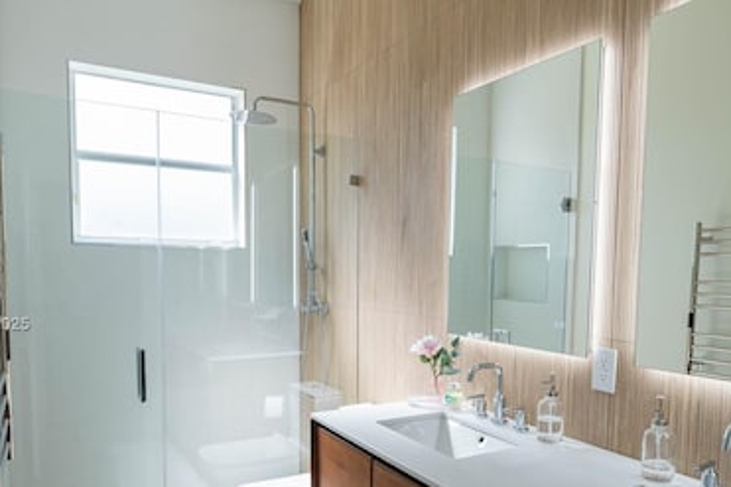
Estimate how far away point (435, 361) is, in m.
2.359
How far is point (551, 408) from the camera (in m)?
1.896
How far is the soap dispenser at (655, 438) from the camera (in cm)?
154.7
